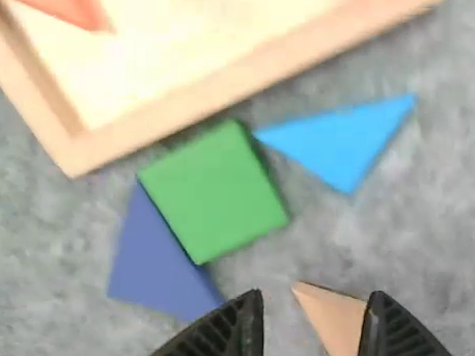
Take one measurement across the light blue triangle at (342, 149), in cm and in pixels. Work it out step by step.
Real span ≈ 2.6 cm
Edge pixels: (333, 111), (353, 191)
Span in pixels = √((353 - 333)² + (191 - 111)²) = 82 px
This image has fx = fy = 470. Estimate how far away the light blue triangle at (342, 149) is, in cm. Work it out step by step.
Distance from the camera = focal length × real span / span in pixels = 470 × 2.6 / 82 = 14.9 cm
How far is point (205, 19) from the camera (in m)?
0.14
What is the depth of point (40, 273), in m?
0.18
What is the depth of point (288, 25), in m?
0.14
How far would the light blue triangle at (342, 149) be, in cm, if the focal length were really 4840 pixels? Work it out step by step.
Distance from the camera = focal length × real span / span in pixels = 4840 × 2.6 / 82 = 153.5 cm
